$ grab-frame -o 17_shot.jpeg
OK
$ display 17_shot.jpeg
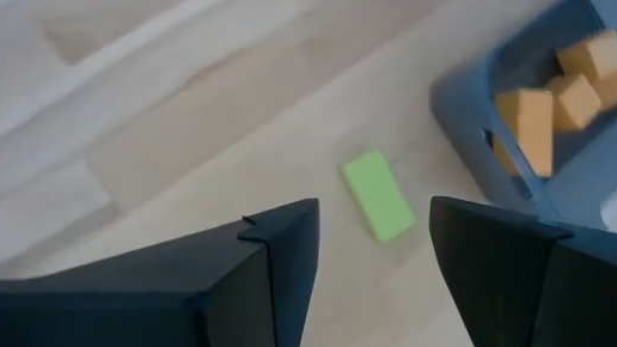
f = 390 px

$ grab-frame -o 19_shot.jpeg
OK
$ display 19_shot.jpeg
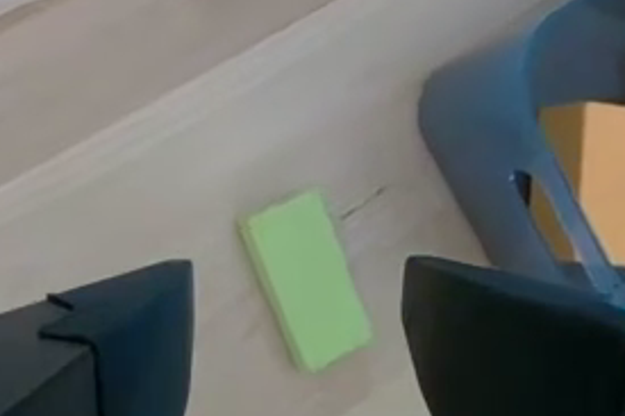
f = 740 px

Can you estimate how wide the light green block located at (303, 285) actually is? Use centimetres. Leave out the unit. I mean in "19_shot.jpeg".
3.1
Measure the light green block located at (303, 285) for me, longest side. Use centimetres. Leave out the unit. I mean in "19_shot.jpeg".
6.2
